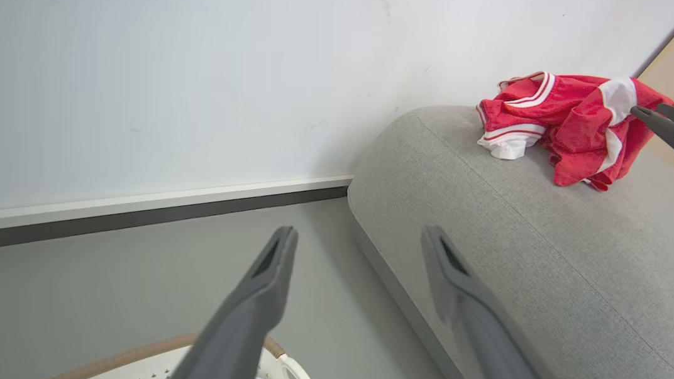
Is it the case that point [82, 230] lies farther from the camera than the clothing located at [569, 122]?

Yes

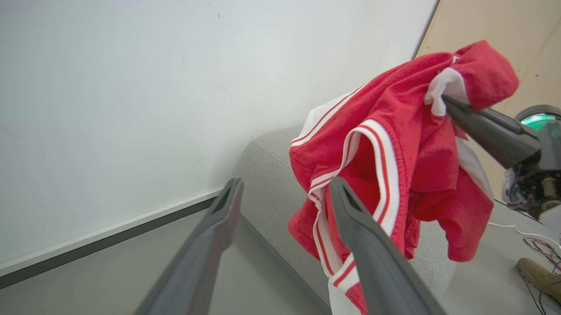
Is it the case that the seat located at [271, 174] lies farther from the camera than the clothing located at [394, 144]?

Yes

